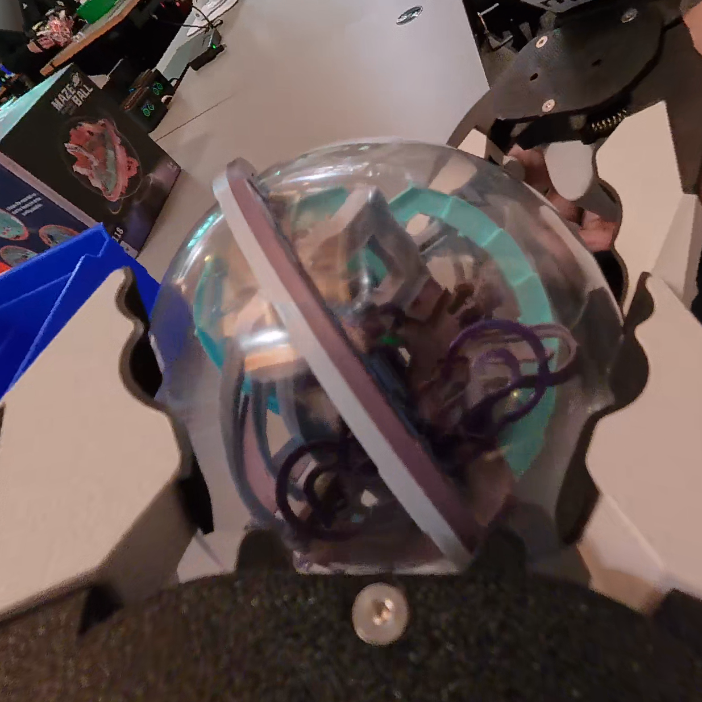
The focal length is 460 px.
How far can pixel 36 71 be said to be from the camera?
3075mm

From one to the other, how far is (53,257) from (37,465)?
0.390 m

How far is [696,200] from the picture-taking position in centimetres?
12.9

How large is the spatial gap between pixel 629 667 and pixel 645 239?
0.129 meters

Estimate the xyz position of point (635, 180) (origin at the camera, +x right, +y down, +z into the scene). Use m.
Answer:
(0.098, -0.059, 0.144)

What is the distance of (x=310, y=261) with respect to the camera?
0.107 meters

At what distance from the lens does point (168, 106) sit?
2.833 ft

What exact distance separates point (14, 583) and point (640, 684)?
71 millimetres

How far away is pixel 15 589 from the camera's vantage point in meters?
0.063

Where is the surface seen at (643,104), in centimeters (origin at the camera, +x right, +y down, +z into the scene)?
(10.6, -9.0, 14.8)

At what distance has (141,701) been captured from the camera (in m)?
0.050

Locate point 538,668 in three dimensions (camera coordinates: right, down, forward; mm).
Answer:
(19, 31, 49)

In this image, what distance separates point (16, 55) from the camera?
3.022 meters

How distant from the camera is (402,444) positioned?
8.6 cm

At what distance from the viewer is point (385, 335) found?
0.103 meters
